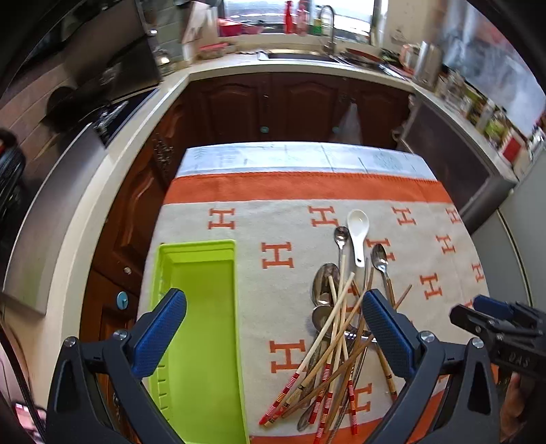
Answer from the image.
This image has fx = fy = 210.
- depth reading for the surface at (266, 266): 31 cm
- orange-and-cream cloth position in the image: (290, 222)
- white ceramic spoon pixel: (357, 232)
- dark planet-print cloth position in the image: not in frame
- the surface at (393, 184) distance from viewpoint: 41 cm
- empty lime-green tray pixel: (201, 328)
